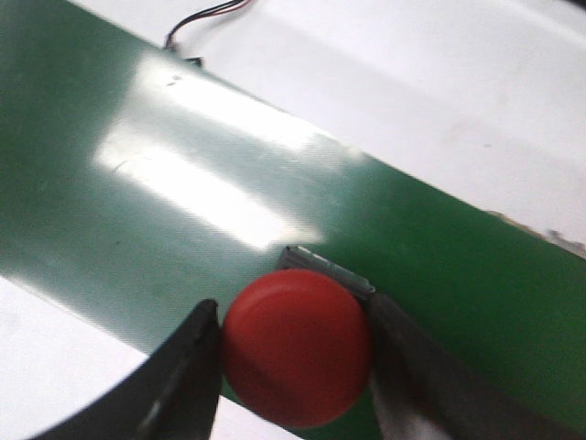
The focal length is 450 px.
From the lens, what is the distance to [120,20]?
0.331 metres

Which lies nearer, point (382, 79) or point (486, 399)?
point (486, 399)

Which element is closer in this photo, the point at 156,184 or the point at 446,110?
the point at 156,184

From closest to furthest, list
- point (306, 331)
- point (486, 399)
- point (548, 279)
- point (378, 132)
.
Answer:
point (486, 399) < point (306, 331) < point (548, 279) < point (378, 132)

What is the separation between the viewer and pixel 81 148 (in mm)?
250

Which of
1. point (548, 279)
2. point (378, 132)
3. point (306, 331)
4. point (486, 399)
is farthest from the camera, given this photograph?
point (378, 132)

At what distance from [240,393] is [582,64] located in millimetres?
339

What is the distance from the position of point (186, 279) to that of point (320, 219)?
7.8cm

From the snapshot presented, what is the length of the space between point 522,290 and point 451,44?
18.1 centimetres

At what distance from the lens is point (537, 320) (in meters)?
0.235

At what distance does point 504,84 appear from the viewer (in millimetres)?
320

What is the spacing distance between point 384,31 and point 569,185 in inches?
6.58

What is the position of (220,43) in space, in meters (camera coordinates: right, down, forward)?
(-0.051, -0.120, 0.327)

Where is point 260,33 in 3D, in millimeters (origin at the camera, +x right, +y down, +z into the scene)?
(-21, -127, 327)

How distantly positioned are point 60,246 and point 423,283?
19.5 centimetres

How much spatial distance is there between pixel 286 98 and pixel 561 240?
19.3 centimetres

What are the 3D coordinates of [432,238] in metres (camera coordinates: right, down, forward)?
(0.075, 0.016, 0.239)

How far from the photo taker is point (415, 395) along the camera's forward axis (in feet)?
0.248

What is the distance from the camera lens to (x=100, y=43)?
25.4 cm

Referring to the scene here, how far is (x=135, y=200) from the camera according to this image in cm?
24.6

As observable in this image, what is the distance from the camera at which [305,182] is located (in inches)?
9.59

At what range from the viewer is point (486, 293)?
0.237 m
